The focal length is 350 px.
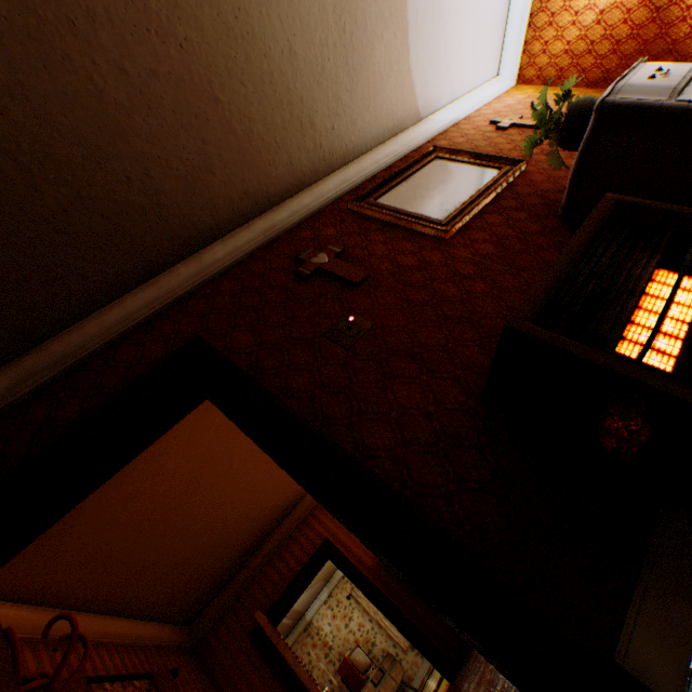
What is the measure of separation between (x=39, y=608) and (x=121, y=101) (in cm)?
403

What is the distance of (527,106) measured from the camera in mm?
4324

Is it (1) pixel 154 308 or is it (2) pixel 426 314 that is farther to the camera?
(1) pixel 154 308

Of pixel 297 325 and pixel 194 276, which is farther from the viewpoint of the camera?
pixel 194 276

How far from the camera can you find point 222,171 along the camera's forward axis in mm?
2578

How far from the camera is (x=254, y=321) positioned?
227 centimetres

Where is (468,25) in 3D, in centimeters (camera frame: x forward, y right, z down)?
(397, 141, -368)

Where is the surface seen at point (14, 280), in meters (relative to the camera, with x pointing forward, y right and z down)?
(1.96, -1.88, -0.37)

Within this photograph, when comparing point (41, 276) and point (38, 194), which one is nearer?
point (38, 194)

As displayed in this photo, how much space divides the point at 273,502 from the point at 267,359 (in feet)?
13.9

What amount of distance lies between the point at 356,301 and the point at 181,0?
1982mm

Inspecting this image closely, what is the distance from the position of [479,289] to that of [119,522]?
3.81m

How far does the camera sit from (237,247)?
9.21 feet

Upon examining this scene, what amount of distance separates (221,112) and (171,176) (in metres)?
0.57

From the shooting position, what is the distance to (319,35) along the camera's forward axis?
2684 mm

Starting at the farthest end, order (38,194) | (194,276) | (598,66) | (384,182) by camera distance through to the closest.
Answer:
1. (598,66)
2. (384,182)
3. (194,276)
4. (38,194)

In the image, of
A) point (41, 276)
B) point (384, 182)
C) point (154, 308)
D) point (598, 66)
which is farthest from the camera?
point (598, 66)

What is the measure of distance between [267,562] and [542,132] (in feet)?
21.7

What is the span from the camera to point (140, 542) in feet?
11.9

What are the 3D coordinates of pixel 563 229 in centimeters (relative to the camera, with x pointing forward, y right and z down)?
(253, 159, -85)

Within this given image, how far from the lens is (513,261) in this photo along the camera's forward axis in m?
2.36

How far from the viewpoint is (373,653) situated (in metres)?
9.07

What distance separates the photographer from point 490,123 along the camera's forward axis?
405 centimetres
